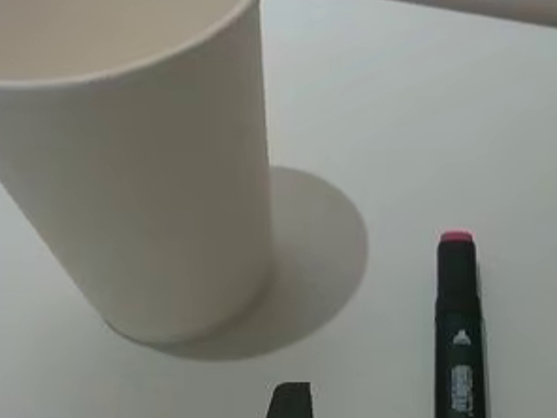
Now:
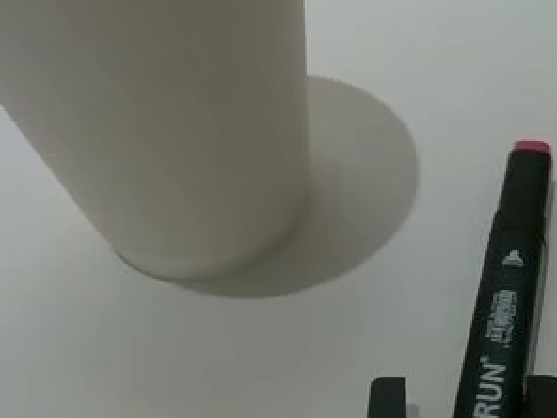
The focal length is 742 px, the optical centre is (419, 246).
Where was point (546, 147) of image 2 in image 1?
[469, 237]
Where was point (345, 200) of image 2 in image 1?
[304, 275]
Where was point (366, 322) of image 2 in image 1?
[316, 381]
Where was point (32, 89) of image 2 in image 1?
[46, 197]
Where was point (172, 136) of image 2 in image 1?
[156, 231]
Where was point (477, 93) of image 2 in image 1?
[422, 181]
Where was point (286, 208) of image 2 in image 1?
[252, 283]
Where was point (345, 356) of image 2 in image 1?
hidden
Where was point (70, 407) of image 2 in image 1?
out of view
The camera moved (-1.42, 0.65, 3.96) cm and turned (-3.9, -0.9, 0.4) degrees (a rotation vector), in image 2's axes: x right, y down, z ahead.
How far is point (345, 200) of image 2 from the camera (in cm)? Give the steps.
Same point in image 1: (304, 275)
Lens distortion: small
With the camera's turn undone = (304, 275) rotated by (3.9, 0.9, -0.4) degrees = (316, 225)
Parallax in x = 316 - 345 = -29 px
Pixels from centre = 316 - 419 = -103 px
Depth = (focal length * move right - pixels from centre * move ahead) / parallax = (742 * (-1.42) - (-103) * 3.96) / (-29) = (-1053.64 - (-407.88)) / (-29) = -645.76 / (-29) = 22.3 cm
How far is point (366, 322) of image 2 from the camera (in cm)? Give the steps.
Same point in image 1: (316, 381)
Lens distortion: small
With the camera's turn undone = (316, 381) rotated by (3.9, 0.9, -0.4) degrees = (330, 330)
Parallax in x = 330 - 366 = -36 px
Pixels from centre = 330 - 419 = -89 px
Depth = (focal length * move right - pixels from centre * move ahead) / parallax = (742 * (-1.42) - (-89) * 3.96) / (-36) = (-1053.64 - (-352.44)) / (-36) = -701.2 / (-36) = 19.5 cm
